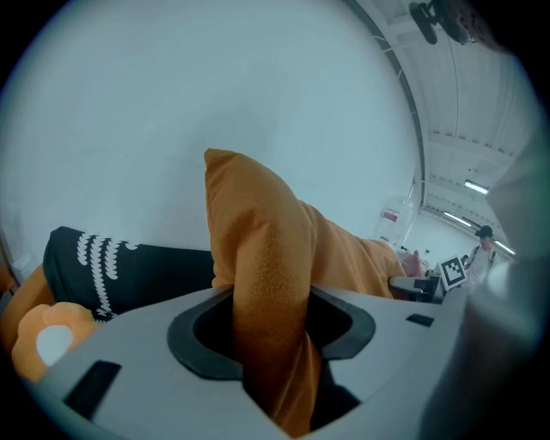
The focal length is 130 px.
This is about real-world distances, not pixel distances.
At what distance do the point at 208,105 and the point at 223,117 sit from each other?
0.062 m

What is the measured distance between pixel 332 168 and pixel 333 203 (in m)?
0.182

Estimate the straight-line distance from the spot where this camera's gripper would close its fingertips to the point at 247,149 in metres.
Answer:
0.412

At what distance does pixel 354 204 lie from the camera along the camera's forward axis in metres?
0.746

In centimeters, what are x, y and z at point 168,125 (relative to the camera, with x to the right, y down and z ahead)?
(-30.2, -27.6, 26.6)

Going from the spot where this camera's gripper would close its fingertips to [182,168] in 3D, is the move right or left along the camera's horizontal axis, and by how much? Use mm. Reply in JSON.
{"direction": "left", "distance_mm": 281}

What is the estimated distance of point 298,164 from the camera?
482 millimetres

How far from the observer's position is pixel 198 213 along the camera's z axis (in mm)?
399

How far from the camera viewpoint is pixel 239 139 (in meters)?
0.372

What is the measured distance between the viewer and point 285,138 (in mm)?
430

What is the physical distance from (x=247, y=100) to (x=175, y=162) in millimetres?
300

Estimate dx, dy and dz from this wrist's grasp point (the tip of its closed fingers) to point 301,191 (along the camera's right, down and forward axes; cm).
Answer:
(11.0, -17.3, 41.7)

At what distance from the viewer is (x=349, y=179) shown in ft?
2.128

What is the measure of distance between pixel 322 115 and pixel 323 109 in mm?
31

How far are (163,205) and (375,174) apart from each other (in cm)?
121.1

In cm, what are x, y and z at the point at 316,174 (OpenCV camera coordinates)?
(19.1, -20.0, 53.3)

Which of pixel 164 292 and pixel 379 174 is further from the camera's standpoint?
pixel 379 174

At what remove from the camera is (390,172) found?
89.3cm

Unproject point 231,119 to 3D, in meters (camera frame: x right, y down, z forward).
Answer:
(-0.128, -0.313, 0.337)

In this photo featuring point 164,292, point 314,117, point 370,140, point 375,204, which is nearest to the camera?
point 164,292

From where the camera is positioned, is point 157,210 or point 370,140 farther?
point 370,140

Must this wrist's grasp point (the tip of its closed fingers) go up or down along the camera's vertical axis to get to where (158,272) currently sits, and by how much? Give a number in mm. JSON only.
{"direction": "down", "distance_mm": 113}

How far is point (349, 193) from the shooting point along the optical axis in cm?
68.5

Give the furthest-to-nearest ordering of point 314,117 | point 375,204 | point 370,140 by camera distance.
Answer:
point 375,204
point 370,140
point 314,117

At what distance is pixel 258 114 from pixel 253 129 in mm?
56

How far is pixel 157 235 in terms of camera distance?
350mm
